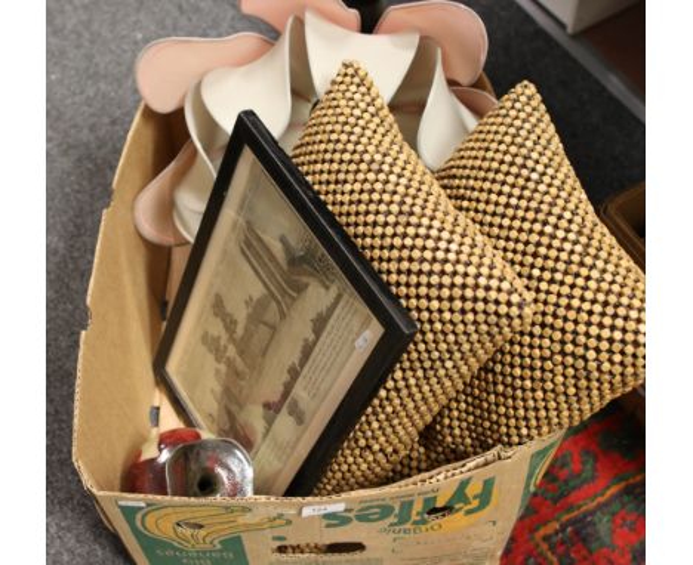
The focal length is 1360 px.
Query: Which is nearest the camera out of the spot at pixel [434, 49] and the gold beaded cushion at [409, 266]?
Result: That would be the gold beaded cushion at [409, 266].
Query: Assess if the spot at pixel [265, 58] is at a larger distance from the camera than the black picture frame.
Result: yes
Query: What's the camera's distance to the spot at pixel [193, 478]? In metres, please.
Result: 1.41 m, roughly.
